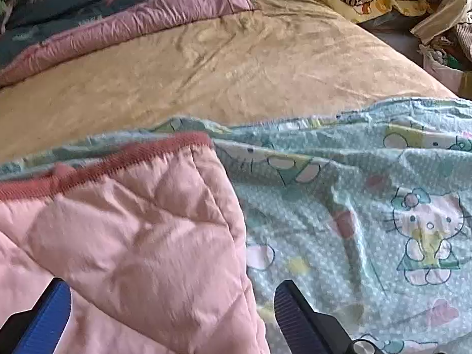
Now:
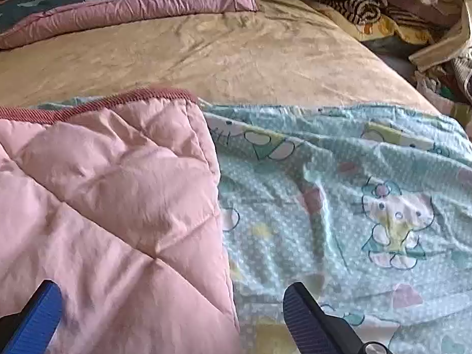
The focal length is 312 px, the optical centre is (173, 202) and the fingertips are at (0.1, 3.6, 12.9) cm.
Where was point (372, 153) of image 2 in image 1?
[397, 163]
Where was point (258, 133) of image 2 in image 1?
[281, 158]
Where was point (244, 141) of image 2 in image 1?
[268, 167]
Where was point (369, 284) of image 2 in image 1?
[406, 306]
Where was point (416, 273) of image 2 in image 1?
[451, 285]
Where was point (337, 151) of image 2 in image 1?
[362, 165]
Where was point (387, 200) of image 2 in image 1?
[417, 210]
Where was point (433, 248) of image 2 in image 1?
[465, 254]
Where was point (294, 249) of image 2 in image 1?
[331, 281]
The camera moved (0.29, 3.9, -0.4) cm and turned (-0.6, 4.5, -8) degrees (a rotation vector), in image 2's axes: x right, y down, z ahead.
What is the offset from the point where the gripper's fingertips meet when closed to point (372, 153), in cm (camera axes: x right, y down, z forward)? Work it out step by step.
In image 1: (397, 163)
Lens distortion: too large to triangulate
Depth ~ 27.4 cm
Right of the camera ~ 20.8 cm
Down from the camera ~ -5.1 cm
Offset = (right, down, depth) - fingertips = (20.8, -5.1, 27.4) - (0.1, 3.6, 12.9) = (20.7, -8.7, 14.5) cm
Between the fingers? no
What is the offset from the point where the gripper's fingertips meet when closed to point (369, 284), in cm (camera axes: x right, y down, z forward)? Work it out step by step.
In image 1: (406, 306)
Lens distortion: too large to triangulate
Depth ~ 20.0 cm
Right of the camera ~ 15.2 cm
Down from the camera ~ 6.3 cm
Offset = (right, down, depth) - fingertips = (15.2, 6.3, 20.0) - (0.1, 3.6, 12.9) = (15.1, 2.7, 7.1) cm
Between the fingers? no
